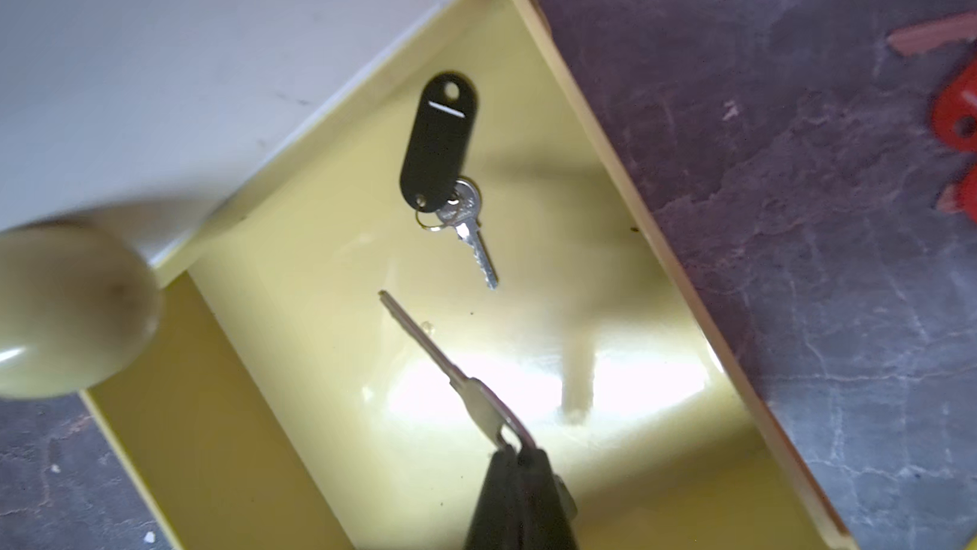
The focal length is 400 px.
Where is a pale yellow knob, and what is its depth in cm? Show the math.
Location: (55, 296)
Opposite edges: (54, 224), (54, 395)
Size in the image = 395 - 224 = 171 px
Physical size ~ 2.8 cm
Depth = focal length * physical size / size in the image = 400 * 2.8 / 171 = 6.5 cm
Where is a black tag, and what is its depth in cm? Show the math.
Location: (446, 109)
Opposite edges: (411, 134), (465, 149)
Size in the image = sqrt((465 - 411)**2 + (149 - 134)**2) = 56 px
Physical size ~ 2.2 cm
Depth = focal length * physical size / size in the image = 400 * 2.2 / 56 = 15.7 cm
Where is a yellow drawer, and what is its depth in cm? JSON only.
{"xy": [299, 443], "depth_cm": 19.5}
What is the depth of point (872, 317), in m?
0.134
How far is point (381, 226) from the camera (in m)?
0.168
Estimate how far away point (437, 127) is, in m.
0.152
